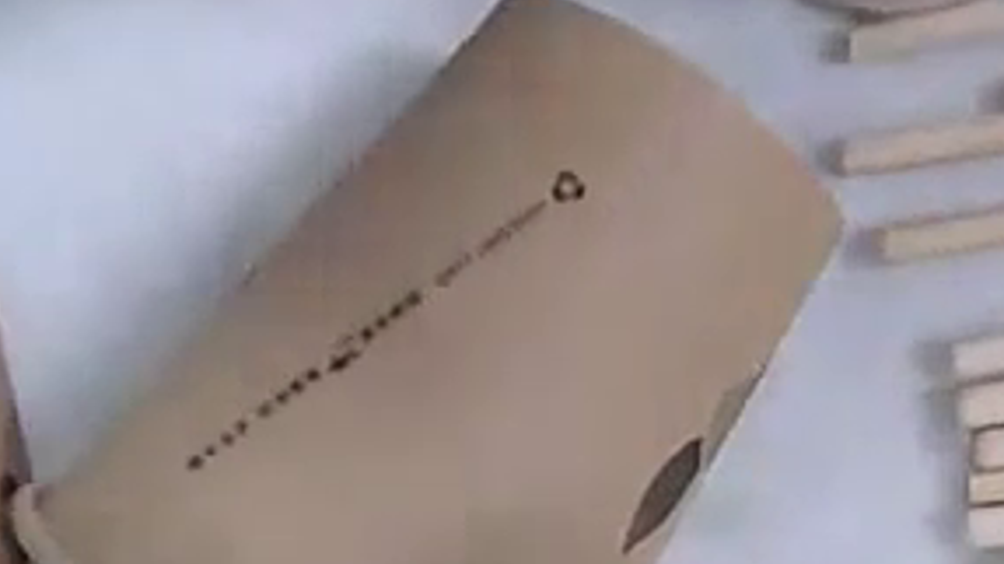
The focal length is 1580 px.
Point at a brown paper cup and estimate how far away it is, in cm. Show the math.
Pixel: (453, 415)
Edge pixels: (262, 267), (669, 527)
Size in pixels = √((669 - 262)² + (527 - 267)²) = 483 px
Actual size ≈ 5.4 cm
Depth = focal length × actual size / size in pixels = 1580 × 5.4 / 483 = 17.7 cm
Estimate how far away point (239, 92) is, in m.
0.242
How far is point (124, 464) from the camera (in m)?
0.170
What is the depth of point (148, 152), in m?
0.245
